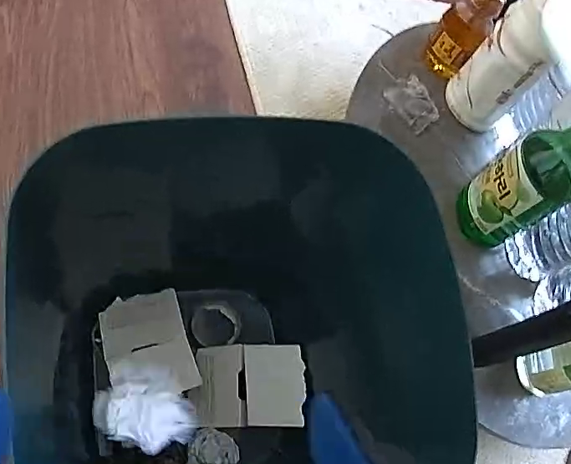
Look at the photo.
[request] Along the viewing direction, how far away is point [555, 411]? Reply in plain English.
[reply] 17.0 in from the camera.
[request] Need depth of point [327, 346] from the camera. Reply in plain English.
[reply] It's 16.4 in away.
[request] Which of point [293, 70] and point [20, 463] is at the greater distance from the camera? Reply in plain English.
[reply] My answer is point [293, 70].
[request] Point [270, 326] — depth? Reply in plain English.
[reply] Approximately 19.9 in.
